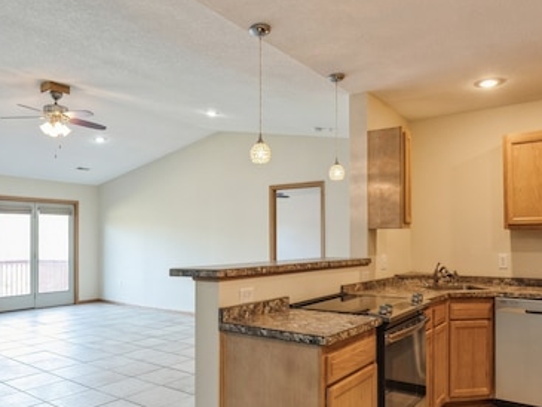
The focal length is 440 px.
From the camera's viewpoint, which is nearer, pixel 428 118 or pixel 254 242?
pixel 428 118

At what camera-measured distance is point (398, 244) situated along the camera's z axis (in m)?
4.19

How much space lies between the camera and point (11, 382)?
4.00m

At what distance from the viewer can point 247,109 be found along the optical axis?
504 cm

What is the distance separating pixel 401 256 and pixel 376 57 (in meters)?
1.96

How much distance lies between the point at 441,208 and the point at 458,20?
2.10 m

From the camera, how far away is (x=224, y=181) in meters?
7.38

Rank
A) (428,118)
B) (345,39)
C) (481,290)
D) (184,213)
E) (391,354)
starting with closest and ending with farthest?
(391,354), (345,39), (481,290), (428,118), (184,213)

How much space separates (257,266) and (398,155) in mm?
1779

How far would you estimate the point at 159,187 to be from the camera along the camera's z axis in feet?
27.3

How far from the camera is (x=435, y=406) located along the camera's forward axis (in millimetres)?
3053

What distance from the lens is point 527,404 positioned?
3.11 metres

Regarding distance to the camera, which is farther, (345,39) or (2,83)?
(2,83)

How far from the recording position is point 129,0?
2.65m

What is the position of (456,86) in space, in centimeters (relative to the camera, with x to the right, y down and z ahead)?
(147, -90, 362)

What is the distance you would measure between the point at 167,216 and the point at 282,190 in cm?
251

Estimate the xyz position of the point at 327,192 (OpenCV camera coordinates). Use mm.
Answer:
(800, -127, 6294)

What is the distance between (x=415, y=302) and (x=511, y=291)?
3.53 ft

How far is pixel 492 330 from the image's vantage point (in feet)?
10.8

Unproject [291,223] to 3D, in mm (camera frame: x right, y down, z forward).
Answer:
(330, 344, 6940)

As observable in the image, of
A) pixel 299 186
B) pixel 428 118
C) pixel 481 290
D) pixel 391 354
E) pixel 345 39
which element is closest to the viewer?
pixel 391 354

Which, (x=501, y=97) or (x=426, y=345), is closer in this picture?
(x=426, y=345)

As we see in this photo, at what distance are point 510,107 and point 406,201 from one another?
4.69ft
